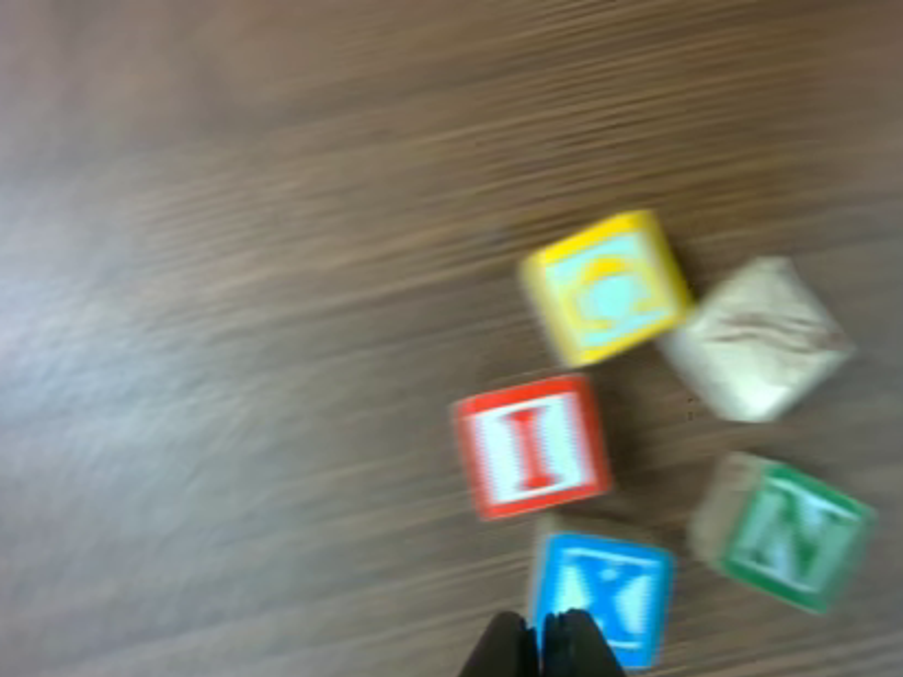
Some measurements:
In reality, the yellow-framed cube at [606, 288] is 0.034 m wide.
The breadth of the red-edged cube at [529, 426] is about 0.033 m.
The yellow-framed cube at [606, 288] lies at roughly 0.171 m from the camera.
